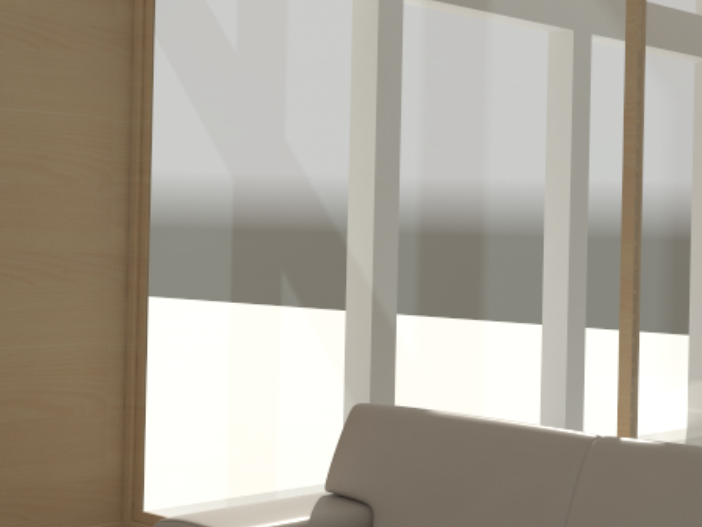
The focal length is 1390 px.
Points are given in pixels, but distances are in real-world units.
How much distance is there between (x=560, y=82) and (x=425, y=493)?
5.11 ft

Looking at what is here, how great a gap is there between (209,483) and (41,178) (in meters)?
1.48

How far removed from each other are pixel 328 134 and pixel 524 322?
3.91ft

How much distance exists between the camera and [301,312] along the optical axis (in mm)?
5520

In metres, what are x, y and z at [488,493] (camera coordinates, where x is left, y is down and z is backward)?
(-0.36, 0.61, -3.68)

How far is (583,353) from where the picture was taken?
4568 mm

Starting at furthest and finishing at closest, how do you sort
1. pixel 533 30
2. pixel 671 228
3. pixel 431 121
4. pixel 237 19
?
pixel 237 19 → pixel 431 121 → pixel 533 30 → pixel 671 228

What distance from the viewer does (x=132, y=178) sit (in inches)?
247

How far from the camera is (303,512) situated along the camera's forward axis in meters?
3.87

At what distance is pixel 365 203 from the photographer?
17.3ft

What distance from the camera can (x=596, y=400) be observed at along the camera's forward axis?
453 cm

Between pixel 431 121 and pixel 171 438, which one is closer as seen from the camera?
pixel 431 121

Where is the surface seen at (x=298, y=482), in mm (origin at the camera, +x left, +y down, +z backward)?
(208, 865, -5527)

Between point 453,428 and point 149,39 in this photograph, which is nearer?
point 453,428

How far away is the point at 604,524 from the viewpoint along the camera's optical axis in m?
3.41

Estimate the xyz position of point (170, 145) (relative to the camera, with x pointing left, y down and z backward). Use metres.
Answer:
(0.80, -0.52, -6.12)

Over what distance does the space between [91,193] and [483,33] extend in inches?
82.9

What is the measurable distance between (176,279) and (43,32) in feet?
3.95

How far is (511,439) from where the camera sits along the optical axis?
3.71 meters

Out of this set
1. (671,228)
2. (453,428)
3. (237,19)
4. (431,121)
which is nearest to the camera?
(453,428)

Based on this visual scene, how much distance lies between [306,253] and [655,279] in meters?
1.62

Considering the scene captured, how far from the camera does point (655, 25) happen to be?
4345 mm
